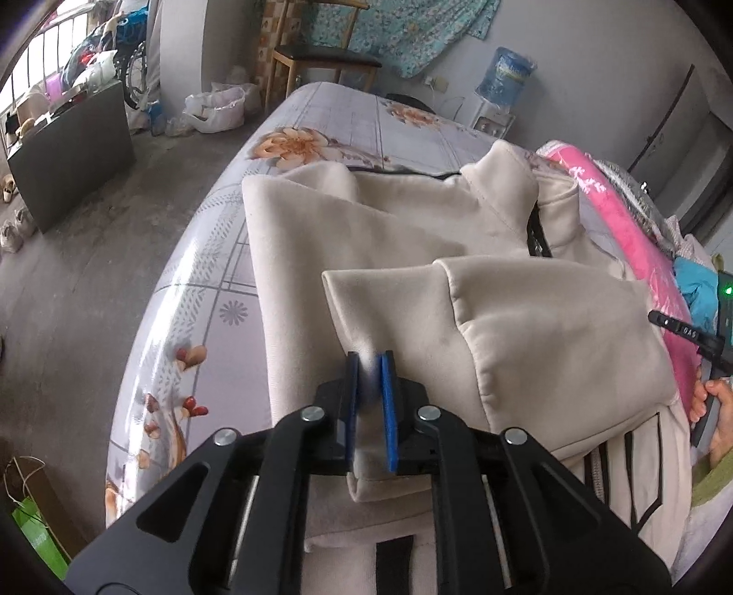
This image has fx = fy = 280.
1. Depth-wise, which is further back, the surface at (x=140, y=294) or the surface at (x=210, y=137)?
surface at (x=210, y=137)
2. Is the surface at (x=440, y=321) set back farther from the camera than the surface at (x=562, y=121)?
no
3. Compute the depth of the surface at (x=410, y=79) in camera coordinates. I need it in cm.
135.9
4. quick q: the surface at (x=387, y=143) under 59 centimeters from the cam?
yes
